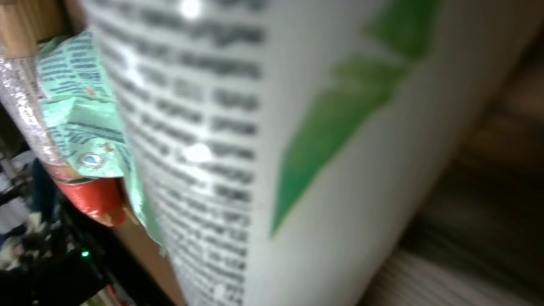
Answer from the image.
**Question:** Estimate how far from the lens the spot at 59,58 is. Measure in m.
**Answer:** 0.135 m.

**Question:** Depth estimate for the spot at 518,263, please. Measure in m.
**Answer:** 0.068 m.

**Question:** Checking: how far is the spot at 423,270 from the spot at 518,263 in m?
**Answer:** 0.023 m.

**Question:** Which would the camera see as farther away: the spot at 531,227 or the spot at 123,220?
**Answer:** The spot at 123,220.

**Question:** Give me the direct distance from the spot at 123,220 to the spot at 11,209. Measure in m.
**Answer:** 2.853 m.

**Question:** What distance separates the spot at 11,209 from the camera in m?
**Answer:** 2.410 m.

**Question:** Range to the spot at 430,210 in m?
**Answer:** 0.076 m.

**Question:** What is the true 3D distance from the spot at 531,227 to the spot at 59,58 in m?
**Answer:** 0.167 m.

